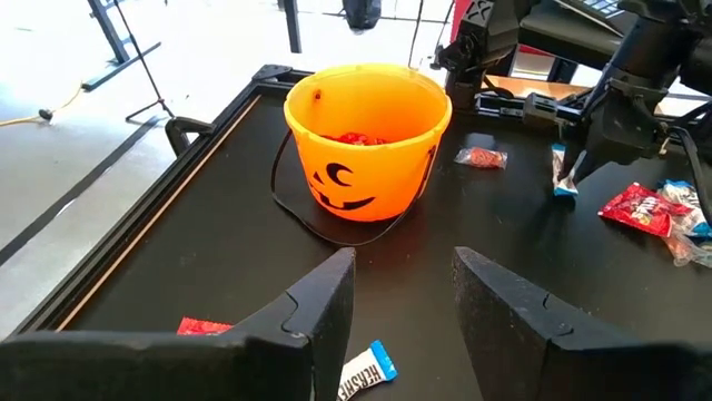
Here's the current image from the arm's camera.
Tell me which of the spot at [405, 87] and the spot at [124, 125] is more distant from the lens.
Answer:
spot at [124, 125]
Tell me how far into the scene the spot at [3, 216] sits, measured from the camera. [centimeters] Just the number.
Answer:
159.1
Estimate how far from the lens the spot at [510, 252] is. [centimeters] Just the number.
Answer:
41.3
